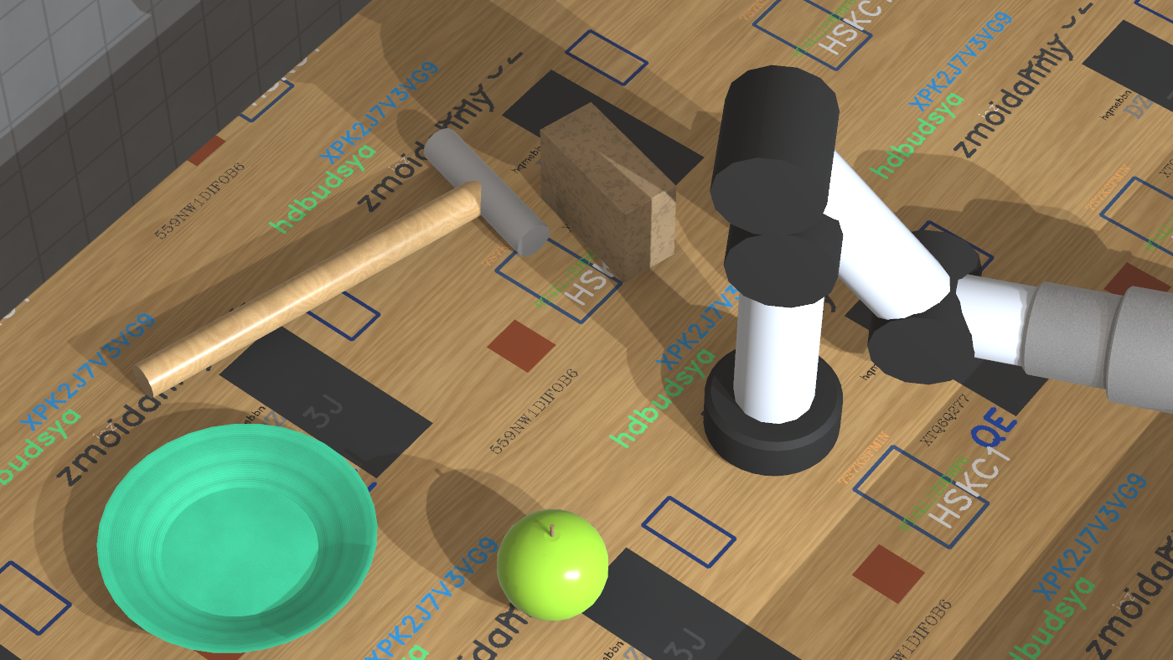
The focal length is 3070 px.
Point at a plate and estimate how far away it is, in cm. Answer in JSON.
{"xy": [237, 538], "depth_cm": 192.7}
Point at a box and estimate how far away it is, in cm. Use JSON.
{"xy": [607, 192], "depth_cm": 201.9}
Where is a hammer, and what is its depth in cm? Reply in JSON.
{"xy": [358, 262], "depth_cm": 204.3}
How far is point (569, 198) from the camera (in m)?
2.069
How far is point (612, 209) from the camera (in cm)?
201.9
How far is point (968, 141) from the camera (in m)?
2.143
